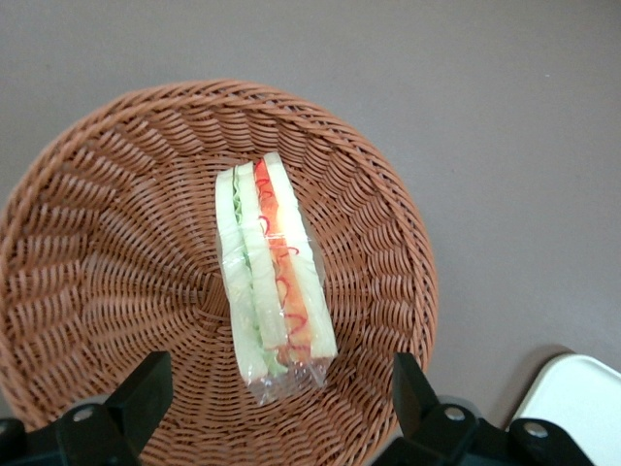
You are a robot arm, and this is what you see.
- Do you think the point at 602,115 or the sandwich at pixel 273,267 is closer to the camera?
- The sandwich at pixel 273,267
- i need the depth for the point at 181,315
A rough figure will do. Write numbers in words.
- Twenty-eight centimetres
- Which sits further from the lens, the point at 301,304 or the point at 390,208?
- The point at 390,208
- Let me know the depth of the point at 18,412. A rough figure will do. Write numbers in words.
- Twenty-four centimetres
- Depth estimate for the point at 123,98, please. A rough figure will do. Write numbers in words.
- Twenty-three centimetres
